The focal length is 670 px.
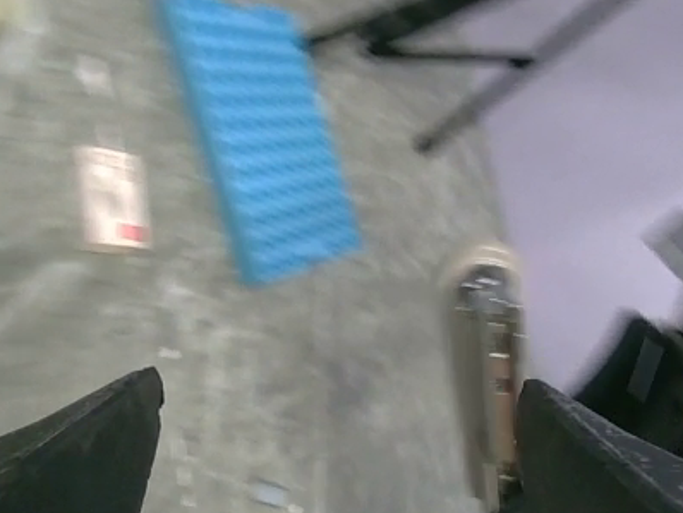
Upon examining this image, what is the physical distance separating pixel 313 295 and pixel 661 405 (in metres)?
0.268

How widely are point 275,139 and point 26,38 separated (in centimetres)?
17.0

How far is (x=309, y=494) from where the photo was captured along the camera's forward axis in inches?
17.87

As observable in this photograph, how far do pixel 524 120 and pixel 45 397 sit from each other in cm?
73.7

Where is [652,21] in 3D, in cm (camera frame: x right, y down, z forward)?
(37.2, -28.0, 80.8)

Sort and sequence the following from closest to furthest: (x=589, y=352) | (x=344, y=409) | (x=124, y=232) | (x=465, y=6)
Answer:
1. (x=124, y=232)
2. (x=344, y=409)
3. (x=465, y=6)
4. (x=589, y=352)

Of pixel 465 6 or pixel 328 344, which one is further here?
pixel 465 6

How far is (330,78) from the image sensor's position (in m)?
0.600

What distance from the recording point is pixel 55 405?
32.2 cm

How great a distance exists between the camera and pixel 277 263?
0.451 metres

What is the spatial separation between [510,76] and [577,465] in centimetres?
57.3

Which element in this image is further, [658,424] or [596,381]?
[596,381]

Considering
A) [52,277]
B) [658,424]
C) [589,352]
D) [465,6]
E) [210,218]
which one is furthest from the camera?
[589,352]

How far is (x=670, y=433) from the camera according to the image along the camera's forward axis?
0.945 feet

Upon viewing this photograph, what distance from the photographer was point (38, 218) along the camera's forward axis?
34.0 cm

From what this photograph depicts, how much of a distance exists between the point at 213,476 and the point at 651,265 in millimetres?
641

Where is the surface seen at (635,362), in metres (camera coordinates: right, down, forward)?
(0.151, 0.054, 0.335)

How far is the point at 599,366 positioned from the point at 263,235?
224 mm

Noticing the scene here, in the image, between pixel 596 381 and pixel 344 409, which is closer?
pixel 596 381

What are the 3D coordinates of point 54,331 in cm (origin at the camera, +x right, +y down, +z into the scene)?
(-14.1, 3.7, 33.1)

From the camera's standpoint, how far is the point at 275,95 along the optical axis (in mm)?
491

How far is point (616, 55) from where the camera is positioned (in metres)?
0.831

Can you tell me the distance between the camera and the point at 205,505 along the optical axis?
1.245ft
